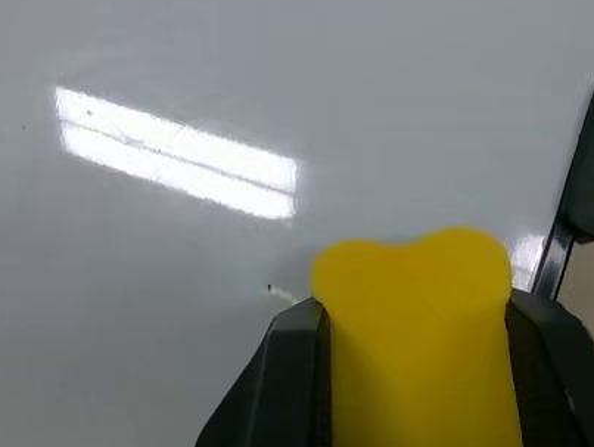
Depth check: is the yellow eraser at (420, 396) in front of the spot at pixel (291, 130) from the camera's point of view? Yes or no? yes
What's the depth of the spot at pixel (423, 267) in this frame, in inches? Somewhere near 3.8in.
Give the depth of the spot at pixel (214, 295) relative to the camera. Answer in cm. Somewhere near 11.4cm.
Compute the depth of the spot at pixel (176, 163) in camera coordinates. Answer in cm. 12.3cm or so.
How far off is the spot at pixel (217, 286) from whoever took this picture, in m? It's roughly 0.115m from the lens.
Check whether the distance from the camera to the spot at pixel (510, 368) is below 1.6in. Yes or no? no
